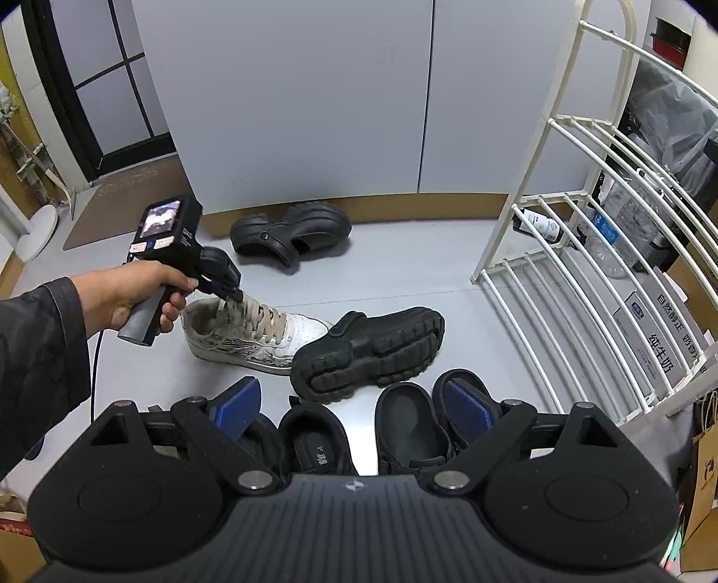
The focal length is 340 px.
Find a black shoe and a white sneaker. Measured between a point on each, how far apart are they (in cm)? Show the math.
Black shoe: at (382, 351), depth ≈ 49.1 cm
White sneaker: at (250, 335), depth ≈ 52.9 cm
Offset in the image plane ≈ 21.3 cm
Depth offset = 52.9 - 49.1 = 3.8 cm
Distance = sqrt(offset in the image plane^2 + depth offset^2) = sqrt(21.3^2 + 3.8^2) = 21.6 cm
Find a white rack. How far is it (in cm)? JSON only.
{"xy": [601, 371], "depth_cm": 54.7}
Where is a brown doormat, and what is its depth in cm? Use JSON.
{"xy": [120, 199], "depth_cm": 91.7}
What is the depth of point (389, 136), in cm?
57.2
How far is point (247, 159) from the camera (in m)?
0.59
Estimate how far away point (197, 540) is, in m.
0.04
